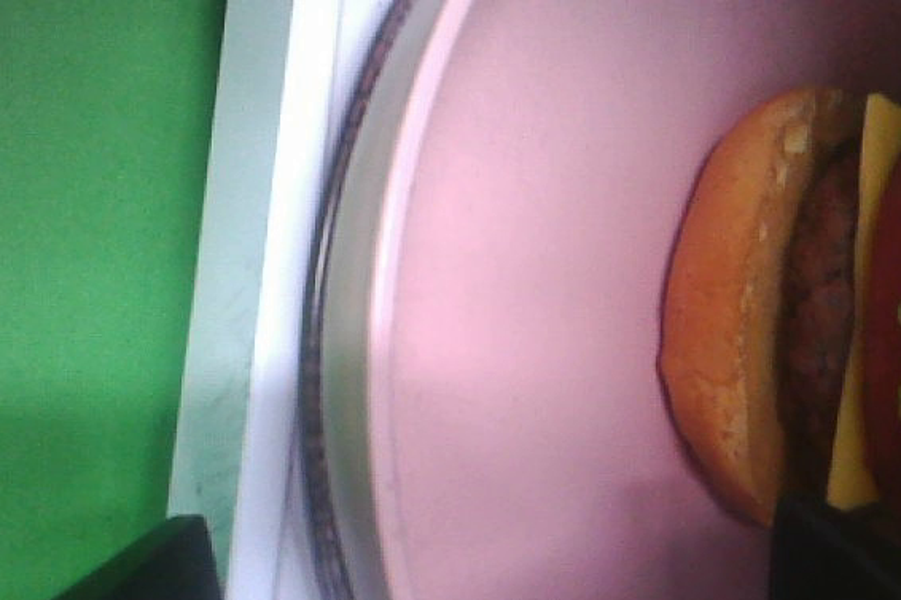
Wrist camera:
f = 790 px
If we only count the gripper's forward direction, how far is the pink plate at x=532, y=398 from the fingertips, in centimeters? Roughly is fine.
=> 5
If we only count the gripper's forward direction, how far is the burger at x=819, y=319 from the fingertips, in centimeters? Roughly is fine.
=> 5
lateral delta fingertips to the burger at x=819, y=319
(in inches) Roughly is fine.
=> 3 right
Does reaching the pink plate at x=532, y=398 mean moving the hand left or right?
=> right
